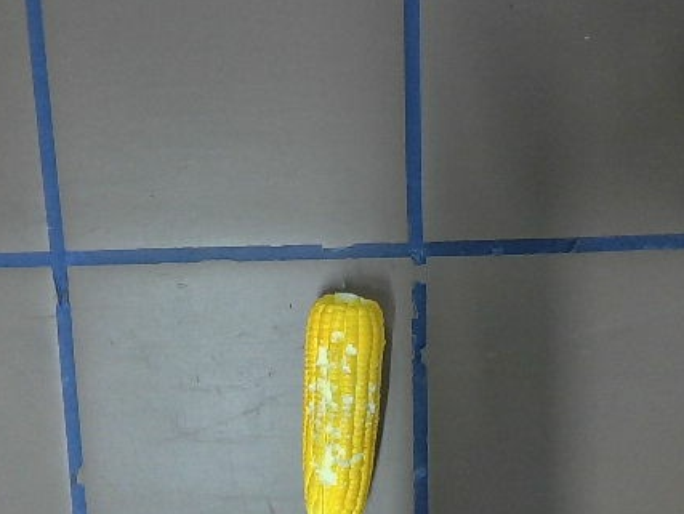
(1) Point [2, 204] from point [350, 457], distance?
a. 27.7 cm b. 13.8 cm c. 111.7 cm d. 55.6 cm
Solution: a
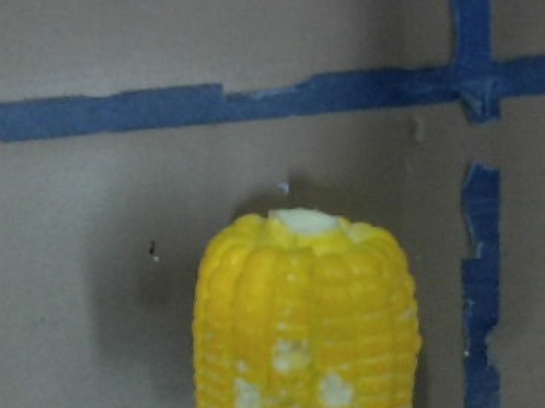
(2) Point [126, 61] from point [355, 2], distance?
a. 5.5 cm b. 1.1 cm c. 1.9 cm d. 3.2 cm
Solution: a
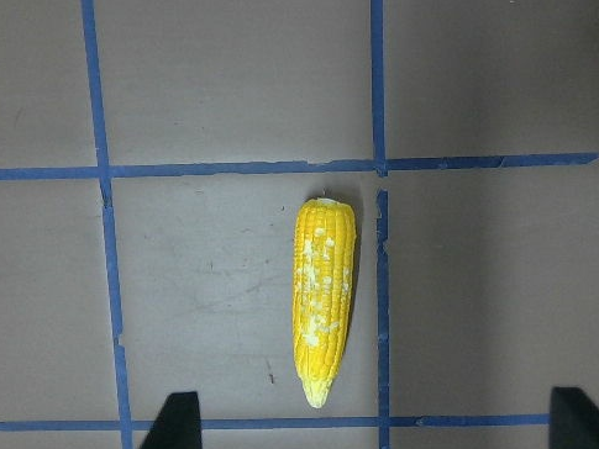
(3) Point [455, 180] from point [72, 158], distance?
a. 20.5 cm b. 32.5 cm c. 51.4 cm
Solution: b
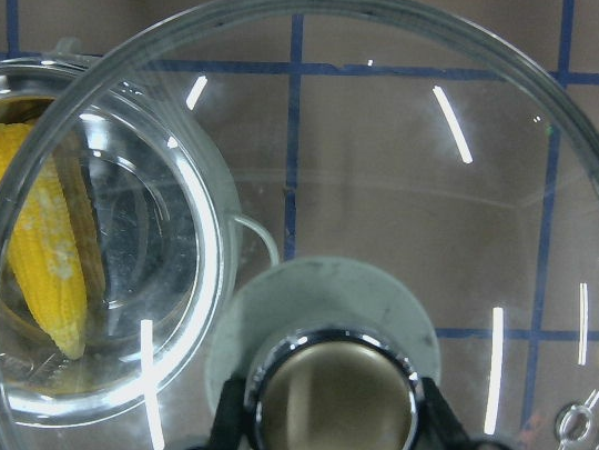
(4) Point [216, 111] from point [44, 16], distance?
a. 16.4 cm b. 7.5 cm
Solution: a
